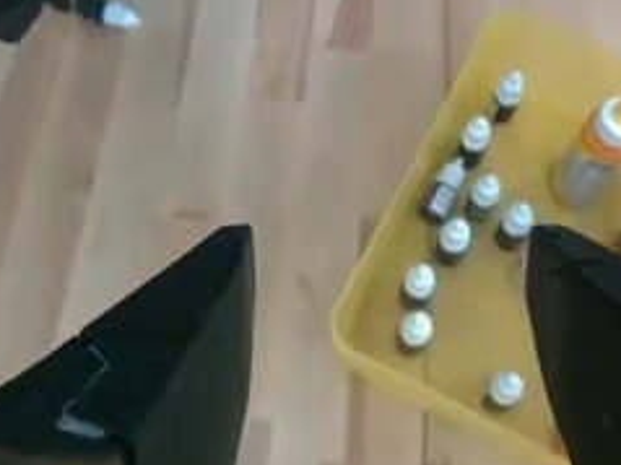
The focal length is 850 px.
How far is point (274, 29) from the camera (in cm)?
62.5
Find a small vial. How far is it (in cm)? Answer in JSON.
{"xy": [456, 232], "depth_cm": 51.2}
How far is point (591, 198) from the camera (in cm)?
55.1
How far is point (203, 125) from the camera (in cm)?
58.2
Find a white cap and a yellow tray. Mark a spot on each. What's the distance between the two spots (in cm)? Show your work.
White cap: pixel (507, 383), depth ≈ 47.0 cm
Yellow tray: pixel (578, 76), depth ≈ 57.6 cm
Offset in the image plane ≈ 19.1 cm
Depth offset = 57.6 - 47.0 = 10.6 cm
Distance = sqrt(offset in the image plane^2 + depth offset^2) = sqrt(19.1^2 + 10.6^2) = 21.8 cm
